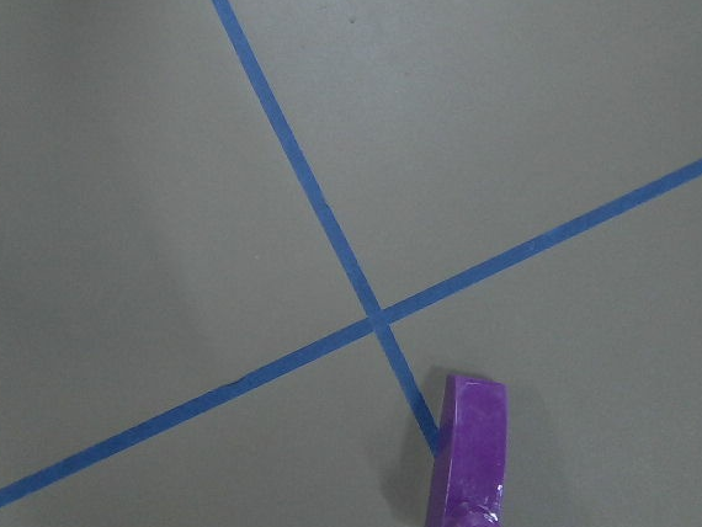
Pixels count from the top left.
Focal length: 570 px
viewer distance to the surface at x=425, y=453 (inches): 13.7
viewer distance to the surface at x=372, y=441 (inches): 13.7
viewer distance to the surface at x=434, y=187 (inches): 14.6
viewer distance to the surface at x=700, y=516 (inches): 13.8
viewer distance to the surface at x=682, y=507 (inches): 13.8
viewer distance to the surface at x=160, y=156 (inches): 14.4
